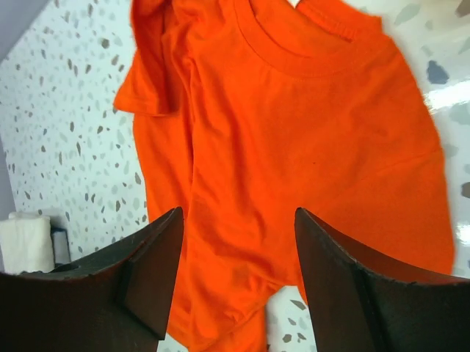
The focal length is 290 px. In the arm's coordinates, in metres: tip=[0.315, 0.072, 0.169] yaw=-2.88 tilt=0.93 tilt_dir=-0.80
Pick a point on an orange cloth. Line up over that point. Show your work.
Orange cloth: at (273, 108)
Going straight down, the gripper lands at: (328, 185)
Error right in the image ≈ -0.061 m
Error up in the image ≈ 0.078 m
Image right, in the arm's axes = (cos(yaw), sin(yaw)) = (cos(-2.88), sin(-2.88)) = (-0.966, -0.259)
Image up, in the arm's axes = (-sin(yaw), cos(yaw)) = (0.259, -0.966)
Move = error right * image right + error up * image up = -0.061 * (-0.966, -0.259) + 0.078 * (0.259, -0.966) = (0.079, -0.060) m
New position = tip + move = (0.315, 0.072) + (0.079, -0.060) = (0.394, 0.012) m
Distance to move = sqrt(0.079^2 + (-0.060)^2) = 0.099 m
Lined up before moving (within 0.02 m)? 0.099 >= 0.02, so no
